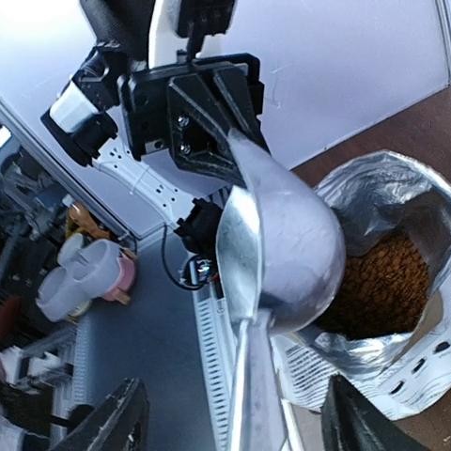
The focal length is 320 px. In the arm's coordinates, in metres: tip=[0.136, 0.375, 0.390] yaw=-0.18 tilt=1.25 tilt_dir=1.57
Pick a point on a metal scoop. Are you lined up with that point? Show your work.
Metal scoop: at (279, 239)
Where the gripper would land if it went straight down: (367, 442)
Gap right in the image ≈ 0.030 m (measured in the arm's xy plane; from this camera angle, the point appears left of the landing spot)
Gap up in the image ≈ 0.030 m
Image right, in the arm's axes = (cos(yaw), sin(yaw)) = (cos(-0.18), sin(-0.18)) = (0.984, -0.179)
Image up, in the arm's axes = (-sin(yaw), cos(yaw)) = (0.179, 0.984)
Move = gap right · image right + gap up · image up = 0.030 · (0.984, -0.179) + 0.030 · (0.179, 0.984) = (0.035, 0.024) m
Target = tip + move = (0.136, 0.375) + (0.035, 0.024) = (0.171, 0.399) m
Length of the move = √(0.035² + 0.024²) = 0.042 m
Lined up (within 0.02 m)? 0.042 ≥ 0.02, so no
